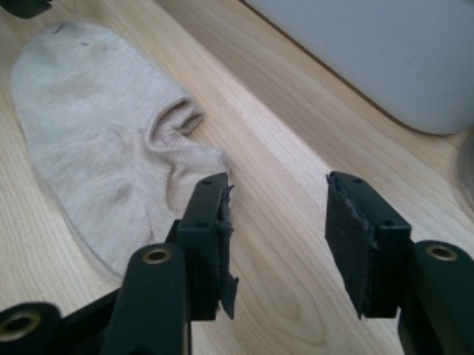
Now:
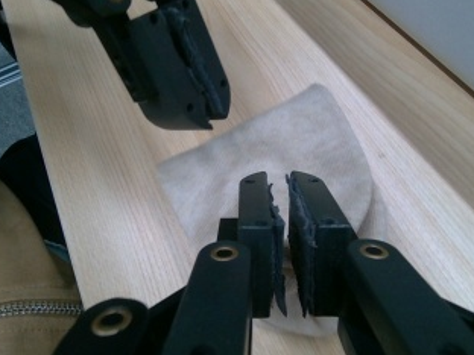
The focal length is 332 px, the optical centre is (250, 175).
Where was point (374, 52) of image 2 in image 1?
[221, 19]
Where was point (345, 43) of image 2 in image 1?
[197, 14]
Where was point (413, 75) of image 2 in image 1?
[252, 35]
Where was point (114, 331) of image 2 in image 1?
on the gripper
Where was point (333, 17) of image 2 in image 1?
out of view
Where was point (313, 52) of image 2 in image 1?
[169, 24]
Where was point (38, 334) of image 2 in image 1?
out of view
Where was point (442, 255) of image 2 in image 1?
[269, 171]
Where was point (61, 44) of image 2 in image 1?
out of view
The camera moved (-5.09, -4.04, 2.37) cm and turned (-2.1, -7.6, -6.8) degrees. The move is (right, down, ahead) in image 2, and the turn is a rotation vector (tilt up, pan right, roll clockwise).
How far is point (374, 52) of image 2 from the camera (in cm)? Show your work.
Same point in image 1: (221, 19)
Lens distortion: small
With the camera's turn undone = (221, 19) rotated by (2.1, 7.6, 6.8) degrees = (285, 4)
Parallax in x = 285 − 374 = -89 px
Pixels from centre = 285 − 250 = 35 px
Depth = (focal length × move right − pixels from centre × move ahead) / parallax = (332 × (-5.09) − 35 × 2.37) / (-89) = (-1689.88 − 82.95) / (-89) = -1772.83 / (-89) = 19.9 cm
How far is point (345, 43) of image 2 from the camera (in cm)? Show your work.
Same point in image 1: (197, 14)
Lens distortion: small
With the camera's turn undone = (197, 14) rotated by (2.1, 7.6, 6.8) degrees = (261, -2)
Parallax in x = 261 − 345 = -84 px
Pixels from centre = 261 − 250 = 11 px
Depth = (focal length × move right − pixels from centre × move ahead) / parallax = (332 × (-5.09) − 11 × 2.37) / (-84) = (-1689.88 − 26.07) / (-84) = -1715.95 / (-84) = 20.4 cm
